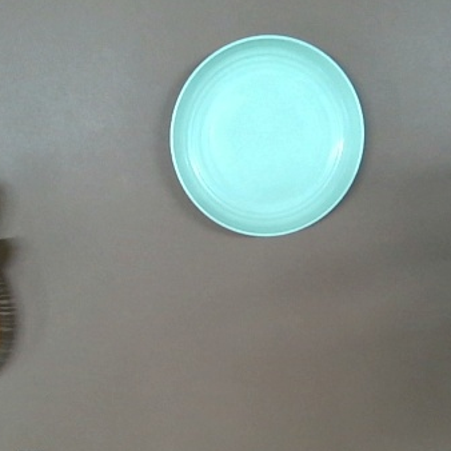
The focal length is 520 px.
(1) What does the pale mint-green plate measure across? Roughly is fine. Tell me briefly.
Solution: 0.20 m
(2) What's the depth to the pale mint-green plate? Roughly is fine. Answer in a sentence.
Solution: I'd say 0.54 m.
